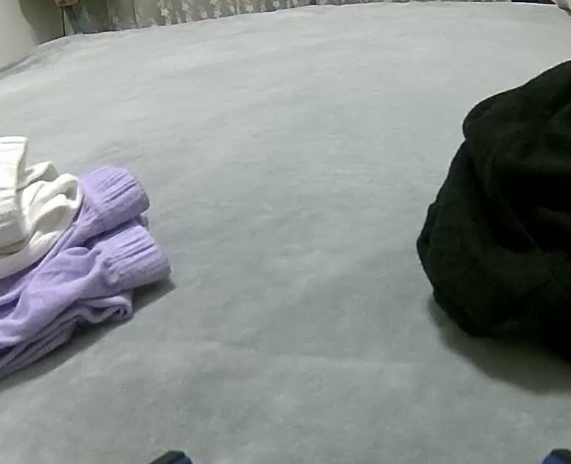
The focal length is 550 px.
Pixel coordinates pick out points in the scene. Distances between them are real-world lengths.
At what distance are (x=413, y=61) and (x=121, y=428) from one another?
549mm

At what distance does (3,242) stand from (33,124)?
1.582 feet

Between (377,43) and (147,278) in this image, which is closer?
(147,278)

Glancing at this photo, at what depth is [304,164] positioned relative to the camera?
1.107 ft

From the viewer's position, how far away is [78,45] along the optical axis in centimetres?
149.5

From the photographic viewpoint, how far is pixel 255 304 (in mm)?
212

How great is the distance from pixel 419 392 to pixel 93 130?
17.70 inches

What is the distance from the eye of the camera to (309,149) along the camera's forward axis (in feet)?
1.18

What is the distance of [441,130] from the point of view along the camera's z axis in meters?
0.37

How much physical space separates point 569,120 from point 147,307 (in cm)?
17.4

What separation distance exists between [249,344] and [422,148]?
0.20 metres

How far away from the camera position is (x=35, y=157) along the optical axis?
0.47 metres

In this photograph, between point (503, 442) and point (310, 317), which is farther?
point (310, 317)

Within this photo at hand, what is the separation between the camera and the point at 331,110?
44.2cm

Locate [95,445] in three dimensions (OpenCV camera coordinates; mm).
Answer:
(-61, 62, 155)

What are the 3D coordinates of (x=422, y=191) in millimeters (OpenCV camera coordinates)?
(70, -22, 285)

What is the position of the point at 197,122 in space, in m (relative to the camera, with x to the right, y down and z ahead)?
(-0.076, -0.095, 0.468)

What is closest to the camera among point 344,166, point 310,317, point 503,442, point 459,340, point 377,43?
point 503,442

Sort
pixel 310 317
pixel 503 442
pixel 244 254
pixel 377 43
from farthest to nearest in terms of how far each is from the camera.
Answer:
1. pixel 377 43
2. pixel 244 254
3. pixel 310 317
4. pixel 503 442

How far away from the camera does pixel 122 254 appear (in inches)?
8.17

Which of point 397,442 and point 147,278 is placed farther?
point 147,278

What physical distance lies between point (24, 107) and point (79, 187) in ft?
2.02

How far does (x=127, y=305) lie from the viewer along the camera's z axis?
0.21 meters
